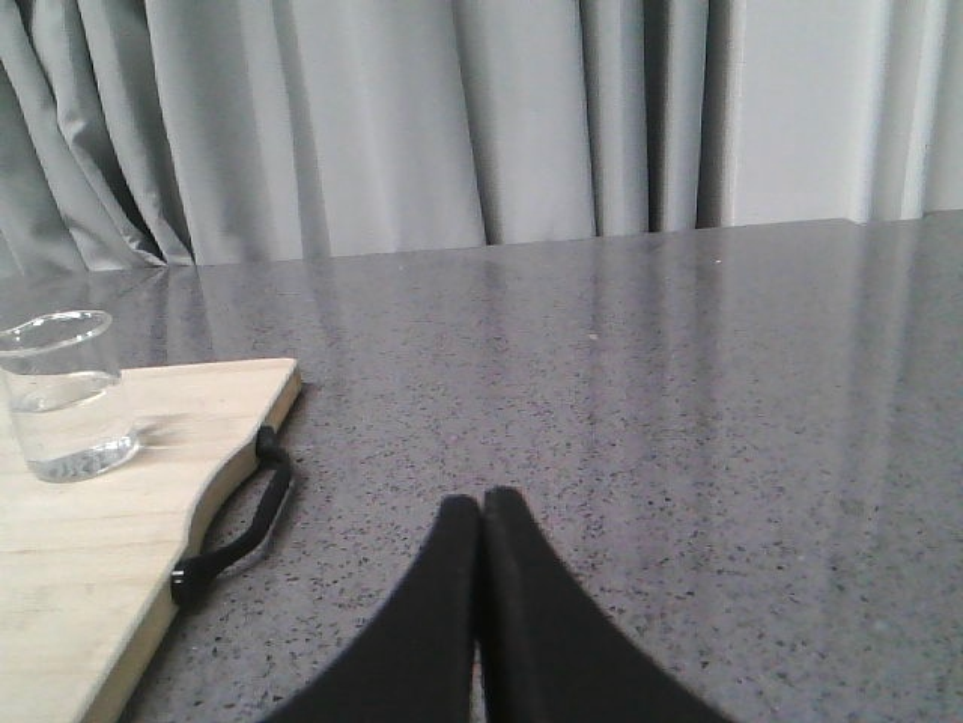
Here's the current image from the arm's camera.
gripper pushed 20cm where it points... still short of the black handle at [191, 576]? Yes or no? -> no
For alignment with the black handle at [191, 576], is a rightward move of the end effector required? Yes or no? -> no
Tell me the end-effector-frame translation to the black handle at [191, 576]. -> 10.0cm left / 9.1cm down / 11.2cm forward
